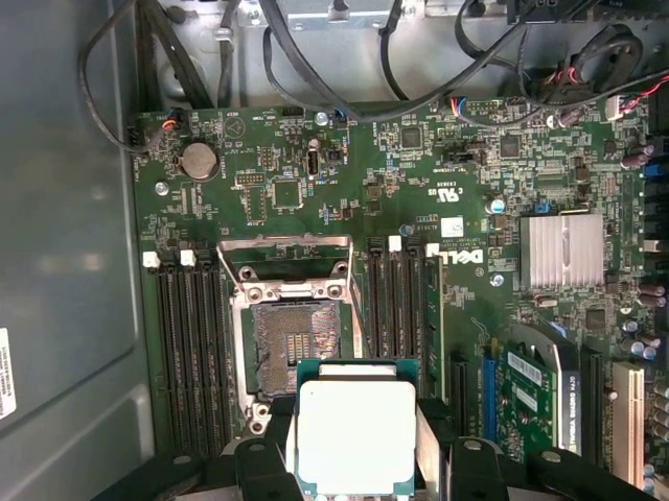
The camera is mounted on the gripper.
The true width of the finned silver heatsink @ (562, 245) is 4.7 cm.
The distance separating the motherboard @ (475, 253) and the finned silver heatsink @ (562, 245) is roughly 4.9 cm.
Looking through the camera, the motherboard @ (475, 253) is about 24.9 cm away.
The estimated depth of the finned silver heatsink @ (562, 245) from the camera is 23.9 cm.
